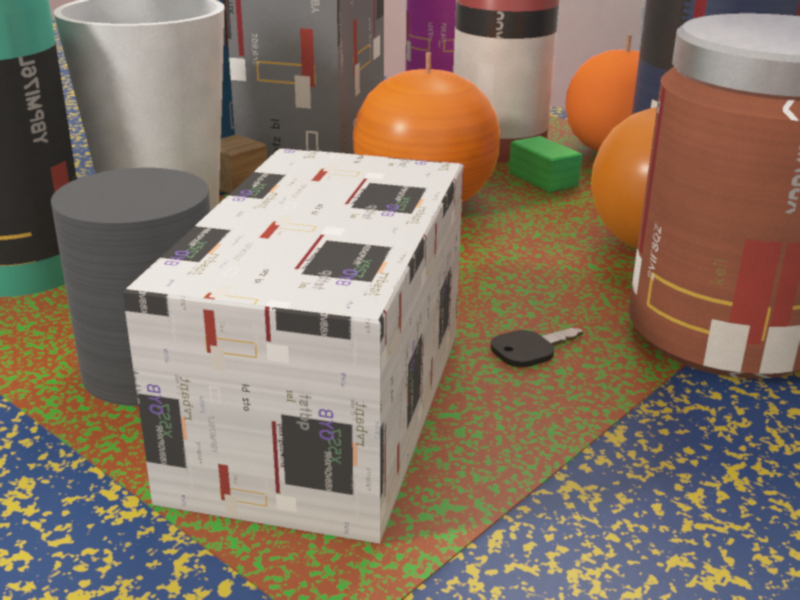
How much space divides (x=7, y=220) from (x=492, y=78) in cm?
28.9

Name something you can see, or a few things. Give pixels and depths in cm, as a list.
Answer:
- cup (148,82): 41.3 cm
- key (529,346): 37.7 cm

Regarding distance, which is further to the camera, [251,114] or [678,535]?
[251,114]

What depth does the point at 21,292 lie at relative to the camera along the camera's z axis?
417 millimetres

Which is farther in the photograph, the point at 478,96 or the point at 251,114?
the point at 251,114

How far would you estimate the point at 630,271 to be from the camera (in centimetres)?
44.7

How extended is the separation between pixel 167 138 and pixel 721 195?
242mm

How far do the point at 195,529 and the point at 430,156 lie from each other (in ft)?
0.796

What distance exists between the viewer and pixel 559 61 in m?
3.638

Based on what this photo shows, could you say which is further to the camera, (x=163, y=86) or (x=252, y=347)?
(x=163, y=86)

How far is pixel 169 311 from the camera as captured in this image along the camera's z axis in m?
0.258

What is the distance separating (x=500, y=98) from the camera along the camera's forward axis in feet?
1.852

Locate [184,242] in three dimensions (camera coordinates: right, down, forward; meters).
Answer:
(-0.065, -0.017, 0.287)

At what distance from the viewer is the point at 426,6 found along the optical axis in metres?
0.660

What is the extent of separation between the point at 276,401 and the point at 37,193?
0.198 metres

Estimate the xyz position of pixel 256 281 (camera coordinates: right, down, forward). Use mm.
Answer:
(-40, -5, 264)

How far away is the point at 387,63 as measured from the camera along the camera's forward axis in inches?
148.87

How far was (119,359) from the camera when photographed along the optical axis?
33.3 cm
